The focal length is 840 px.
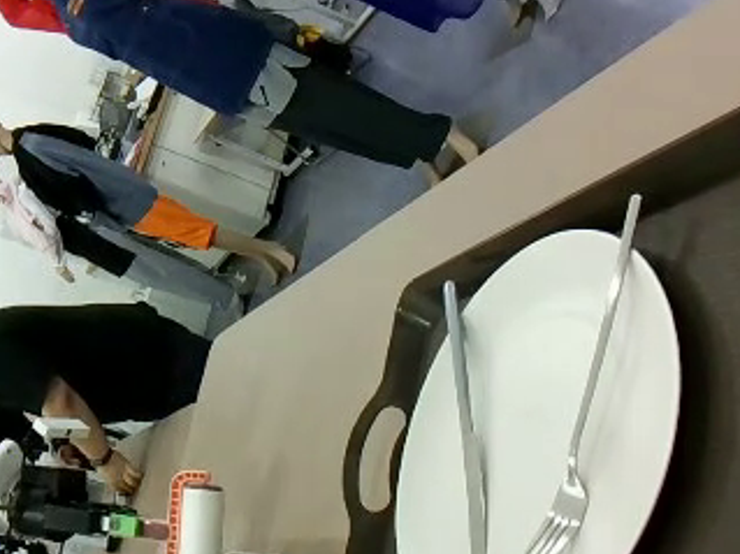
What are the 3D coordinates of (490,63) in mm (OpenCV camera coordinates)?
(390, -674, 2604)

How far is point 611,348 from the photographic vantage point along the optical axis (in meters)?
0.452

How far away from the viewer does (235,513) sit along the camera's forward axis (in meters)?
0.961

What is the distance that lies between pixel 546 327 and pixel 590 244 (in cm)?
5.9

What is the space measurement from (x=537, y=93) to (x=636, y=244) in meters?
1.905

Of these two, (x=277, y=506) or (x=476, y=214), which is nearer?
(x=476, y=214)

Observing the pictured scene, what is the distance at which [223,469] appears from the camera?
1055mm

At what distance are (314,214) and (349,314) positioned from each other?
3008mm

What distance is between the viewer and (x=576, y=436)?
0.439m

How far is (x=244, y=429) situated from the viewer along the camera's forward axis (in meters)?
1.032

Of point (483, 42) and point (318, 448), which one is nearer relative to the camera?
point (318, 448)

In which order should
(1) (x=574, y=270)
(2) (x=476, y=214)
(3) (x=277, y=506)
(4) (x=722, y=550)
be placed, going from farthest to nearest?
(3) (x=277, y=506), (2) (x=476, y=214), (1) (x=574, y=270), (4) (x=722, y=550)

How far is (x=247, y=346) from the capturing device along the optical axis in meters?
1.165

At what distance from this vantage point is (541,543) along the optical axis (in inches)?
17.33

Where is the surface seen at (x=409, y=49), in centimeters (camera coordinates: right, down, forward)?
(17.0, -89.8, 326.4)

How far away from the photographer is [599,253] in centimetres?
48.5

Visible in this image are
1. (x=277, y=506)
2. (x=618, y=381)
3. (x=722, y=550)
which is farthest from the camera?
(x=277, y=506)

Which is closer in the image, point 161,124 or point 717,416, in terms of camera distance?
point 717,416

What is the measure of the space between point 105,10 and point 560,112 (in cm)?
178.2

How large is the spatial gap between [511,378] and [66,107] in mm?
5088

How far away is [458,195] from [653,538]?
40.1 centimetres

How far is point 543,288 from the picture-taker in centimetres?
52.4

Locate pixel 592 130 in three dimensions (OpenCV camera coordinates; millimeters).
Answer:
(158, -104, 577)
